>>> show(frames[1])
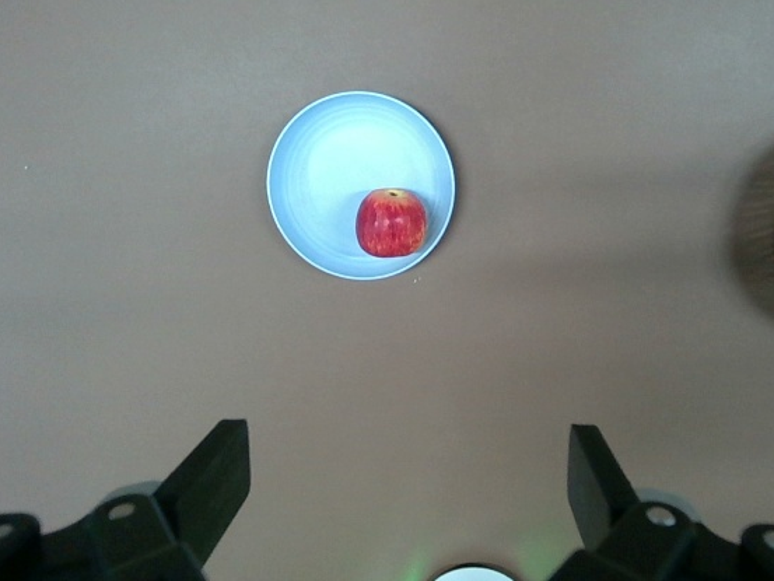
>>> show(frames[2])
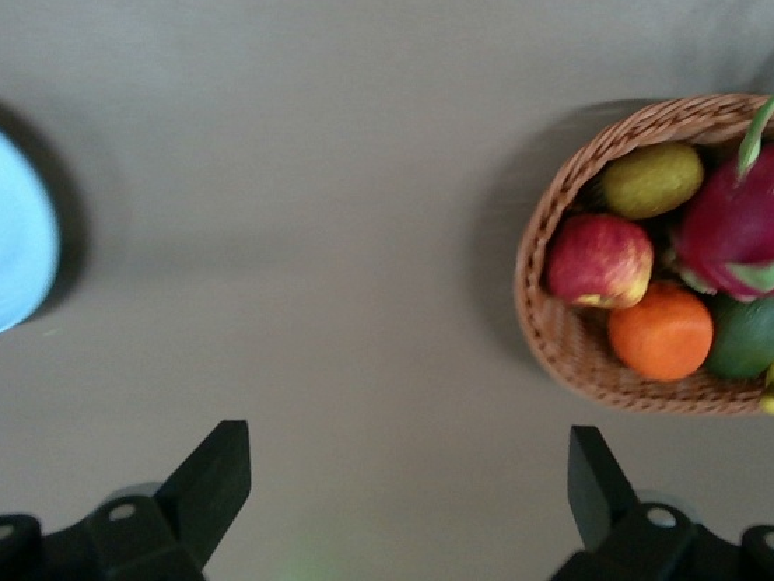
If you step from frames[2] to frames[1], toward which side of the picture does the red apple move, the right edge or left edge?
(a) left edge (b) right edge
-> a
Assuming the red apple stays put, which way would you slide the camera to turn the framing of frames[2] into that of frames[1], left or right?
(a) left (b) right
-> b
